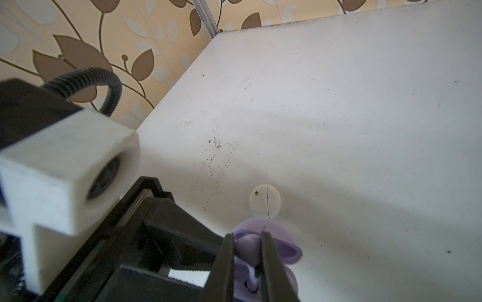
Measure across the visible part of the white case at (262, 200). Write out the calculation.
Real span ≈ 4.9 cm
Edge pixels: (248, 198), (281, 203)
Span in pixels = √((281 - 248)² + (203 - 198)²) = 33 px
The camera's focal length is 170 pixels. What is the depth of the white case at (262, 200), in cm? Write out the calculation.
Distance from the camera = focal length × real span / span in pixels = 170 × 4.9 / 33 = 25.2 cm
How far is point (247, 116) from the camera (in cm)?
38.4
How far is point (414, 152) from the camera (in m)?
0.227
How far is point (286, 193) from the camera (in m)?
0.262
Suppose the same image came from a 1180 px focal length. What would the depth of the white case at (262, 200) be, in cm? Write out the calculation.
Distance from the camera = focal length × real span / span in pixels = 1180 × 4.9 / 33 = 175.2 cm
